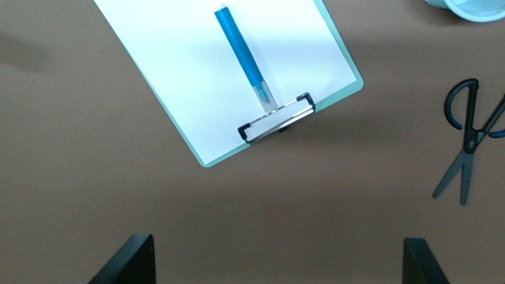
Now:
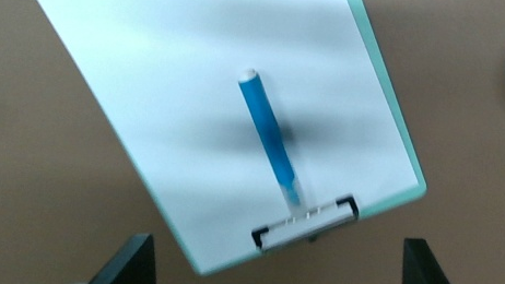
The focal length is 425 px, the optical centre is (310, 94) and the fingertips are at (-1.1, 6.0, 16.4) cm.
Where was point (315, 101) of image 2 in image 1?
[270, 21]
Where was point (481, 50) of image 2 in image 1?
out of view
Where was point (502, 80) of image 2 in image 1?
out of view
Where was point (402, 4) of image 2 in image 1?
out of view
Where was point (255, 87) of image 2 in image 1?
[226, 14]
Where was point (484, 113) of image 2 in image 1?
[397, 20]
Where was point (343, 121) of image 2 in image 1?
[293, 35]
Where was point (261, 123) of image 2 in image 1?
[234, 41]
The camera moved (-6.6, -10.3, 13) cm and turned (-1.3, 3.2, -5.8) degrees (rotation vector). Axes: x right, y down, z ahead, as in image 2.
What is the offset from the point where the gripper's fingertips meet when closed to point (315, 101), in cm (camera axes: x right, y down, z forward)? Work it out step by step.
In image 1: (270, 21)
Lens distortion: small
Corrected for the turn = (270, 21) rotated by (1.3, -3.2, 5.8) degrees = (254, 6)
Disparity in y = 6 - 101 = -95 px
Pixels from centre = 6 - 94 = -88 px
Depth = (focal length * move down - pixels from centre * move ahead) / disparity = (425 * (-10.3) - (-88) * 13) / (-95) = (-4377.5 - (-1144)) / (-95) = -3233.5 / (-95) = 34.0 cm
Right of the camera = (x - centre x) * depth / focal length = (315 - 310) * 34.0 / 425 = 0.4 cm
Down from the camera = (y - centre y) * depth / focal length = (101 - 94) * 34.0 / 425 = 0.6 cm
From the fingertips = (right, down, depth) - fingertips = (0.4, 0.6, 34.0) - (-1.1, 6.0, 16.4) = (1.5, -5.4, 17.6) cm
Would closing now pinch that exact spot? no
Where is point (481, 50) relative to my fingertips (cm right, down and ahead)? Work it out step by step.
In image 1: out of view, so can't triangulate
Estimated depth ≈ 34.0 cm
Right of the camera = (x - centre x) * depth / focal length = (481 - 310) * 34.0 / 425 = 13.7 cm
Down from the camera = (y - centre y) * depth / focal length = (50 - 94) * 34.0 / 425 = -3.5 cm
From the fingertips = (right, down, depth) - fingertips = (13.7, -3.5, 34.0) - (-1.1, 6.0, 16.4) = (14.8, -9.5, 17.6) cm
Would closing now pinch that exact spot? no
